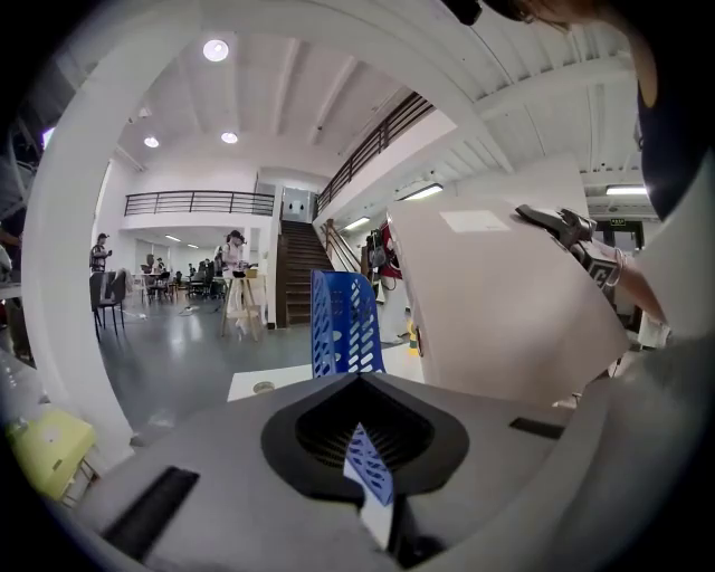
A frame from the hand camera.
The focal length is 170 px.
> Depth to the point at (396,187), please. Give it in meters. No need to be exact.
3.0 meters
> The point at (345,156): how much farther than the point at (474,164) in meters? No need to be exact.
4.1 meters
> Quick check: how far is the point at (396,187) from the point at (306,213) in meters? No need to be exact.
5.6 meters
> How far from the camera would you say the point at (317,134) is in meters? No need to be exact.
5.0 meters
> What's the camera's distance to the point at (221,194) in meters? No need to be exact.
4.5 meters
> Estimate depth: the point at (306,213). Give it in meters. No need to be exact.
7.4 meters
> What's the depth to the point at (364,151) in meters? No need to be exact.
3.1 meters
